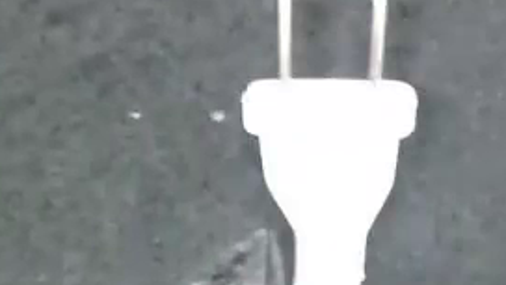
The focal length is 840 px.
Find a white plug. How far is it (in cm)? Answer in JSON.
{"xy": [332, 133], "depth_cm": 11.8}
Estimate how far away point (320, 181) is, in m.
0.119
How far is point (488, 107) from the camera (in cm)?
13.5
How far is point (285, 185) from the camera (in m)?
0.121
